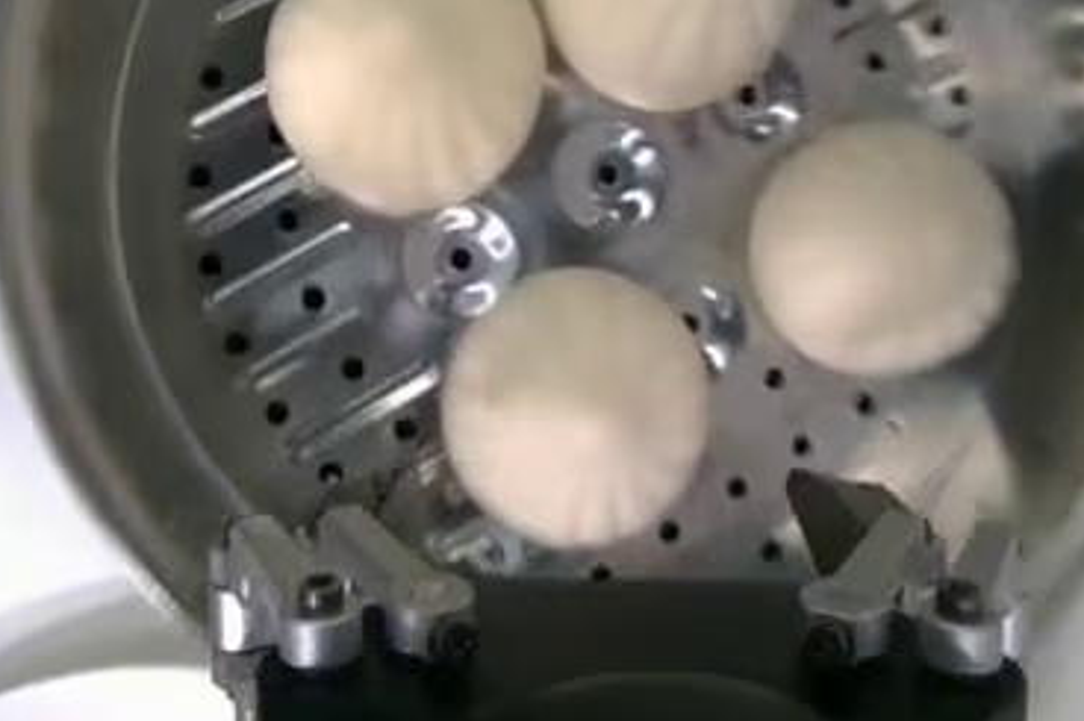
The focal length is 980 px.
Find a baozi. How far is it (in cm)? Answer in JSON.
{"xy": [572, 404], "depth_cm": 25.4}
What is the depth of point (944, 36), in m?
0.312
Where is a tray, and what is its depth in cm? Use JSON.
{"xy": [245, 201], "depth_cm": 27.6}
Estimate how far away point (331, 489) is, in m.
0.279
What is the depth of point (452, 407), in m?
0.269
